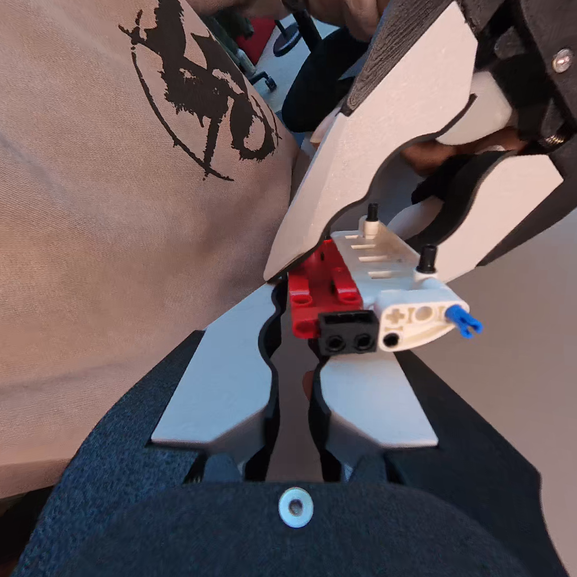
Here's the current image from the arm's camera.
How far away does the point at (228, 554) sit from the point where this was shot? 4.2 centimetres
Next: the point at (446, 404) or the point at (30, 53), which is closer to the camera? the point at (446, 404)
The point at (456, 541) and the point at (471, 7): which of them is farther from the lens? the point at (471, 7)
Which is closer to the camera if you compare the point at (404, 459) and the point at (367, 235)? the point at (404, 459)
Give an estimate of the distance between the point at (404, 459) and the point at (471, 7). 12.2 centimetres
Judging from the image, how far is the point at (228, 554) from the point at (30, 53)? 24.7 centimetres
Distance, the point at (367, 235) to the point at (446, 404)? 8.1 centimetres
